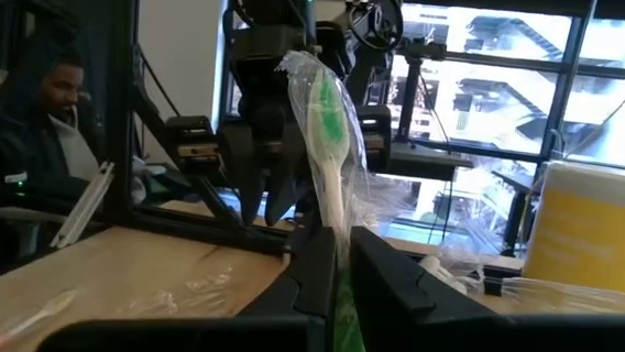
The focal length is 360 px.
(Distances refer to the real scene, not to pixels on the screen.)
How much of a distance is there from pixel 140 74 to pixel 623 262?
652 millimetres

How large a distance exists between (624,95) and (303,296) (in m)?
3.79

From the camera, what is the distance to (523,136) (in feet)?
9.97

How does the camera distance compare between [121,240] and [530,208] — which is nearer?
[121,240]

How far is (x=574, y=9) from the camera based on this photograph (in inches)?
109.99

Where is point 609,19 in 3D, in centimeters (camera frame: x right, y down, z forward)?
(232.4, -122.9, 276.9)

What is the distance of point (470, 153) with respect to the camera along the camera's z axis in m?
3.15

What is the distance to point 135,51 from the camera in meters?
0.54

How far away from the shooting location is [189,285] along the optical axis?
0.44m

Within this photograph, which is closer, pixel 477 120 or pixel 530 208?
pixel 530 208

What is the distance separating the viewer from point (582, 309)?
13.51 inches

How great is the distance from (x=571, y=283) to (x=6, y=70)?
3.062 feet

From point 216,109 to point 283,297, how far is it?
3240mm

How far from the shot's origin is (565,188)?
1.153 ft

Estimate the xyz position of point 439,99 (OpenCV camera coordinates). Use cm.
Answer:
(114.0, -68.6, 318.6)

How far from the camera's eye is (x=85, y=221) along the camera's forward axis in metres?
0.53

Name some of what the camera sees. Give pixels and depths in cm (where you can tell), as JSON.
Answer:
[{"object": "person", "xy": [43, 102]}, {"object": "wrapped green toothbrush", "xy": [327, 135], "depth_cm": 11.4}]

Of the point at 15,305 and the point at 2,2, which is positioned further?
the point at 2,2
